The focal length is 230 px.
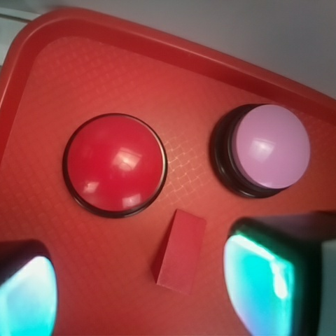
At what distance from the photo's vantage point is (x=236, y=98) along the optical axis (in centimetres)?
22.6

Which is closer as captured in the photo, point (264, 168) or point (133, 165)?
point (133, 165)

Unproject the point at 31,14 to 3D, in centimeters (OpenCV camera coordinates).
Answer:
(-12.0, -13.8, 18.5)

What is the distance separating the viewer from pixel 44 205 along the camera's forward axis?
0.180 meters

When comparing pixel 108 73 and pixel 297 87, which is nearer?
pixel 108 73

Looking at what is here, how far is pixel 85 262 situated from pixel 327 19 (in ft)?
0.889

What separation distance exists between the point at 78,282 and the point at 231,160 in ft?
0.538

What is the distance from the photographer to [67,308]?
180 mm

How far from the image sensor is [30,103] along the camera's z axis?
181 millimetres

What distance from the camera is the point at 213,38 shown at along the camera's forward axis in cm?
20.0

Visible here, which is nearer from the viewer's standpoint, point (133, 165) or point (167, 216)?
point (133, 165)

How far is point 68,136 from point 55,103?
0.100 feet

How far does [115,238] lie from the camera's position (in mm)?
192

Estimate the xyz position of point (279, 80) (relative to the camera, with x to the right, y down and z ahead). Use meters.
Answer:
(0.106, -0.083, 0.225)

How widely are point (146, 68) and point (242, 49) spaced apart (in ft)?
0.281

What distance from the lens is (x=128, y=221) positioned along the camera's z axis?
19.6 cm

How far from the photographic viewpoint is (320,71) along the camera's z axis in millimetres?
217
